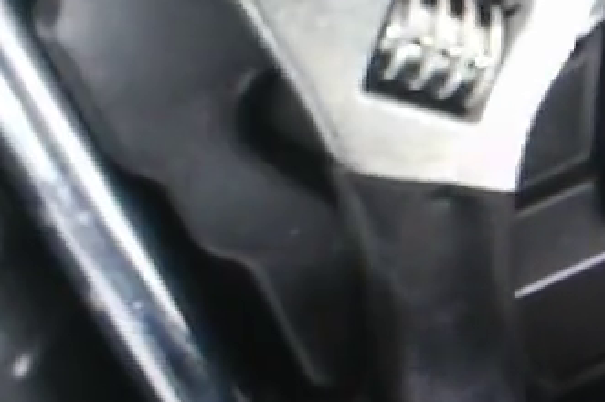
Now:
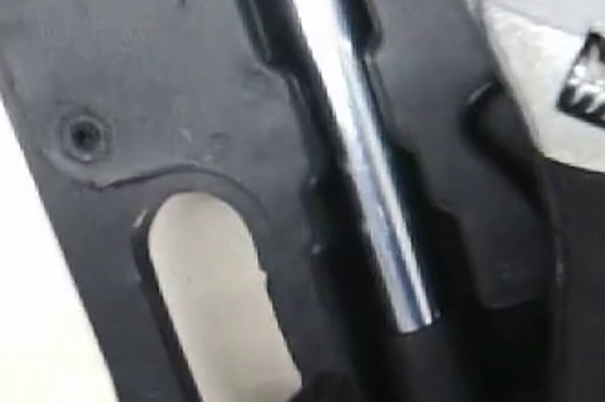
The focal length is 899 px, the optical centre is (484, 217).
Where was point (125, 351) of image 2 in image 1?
out of view
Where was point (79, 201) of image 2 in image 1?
out of view
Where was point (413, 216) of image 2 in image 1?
[179, 273]
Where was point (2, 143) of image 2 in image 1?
out of view
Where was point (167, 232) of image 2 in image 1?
out of view
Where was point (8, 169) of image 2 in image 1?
out of view
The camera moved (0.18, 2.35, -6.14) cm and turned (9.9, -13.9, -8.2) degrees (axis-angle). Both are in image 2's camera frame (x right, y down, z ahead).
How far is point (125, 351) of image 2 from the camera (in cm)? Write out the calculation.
Same point in image 1: out of view, so can't triangulate
Depth by eye ≈ 17.7 cm
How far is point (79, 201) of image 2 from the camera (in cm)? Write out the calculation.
Same point in image 1: out of view, so can't triangulate
Depth by eye ≈ 17.2 cm
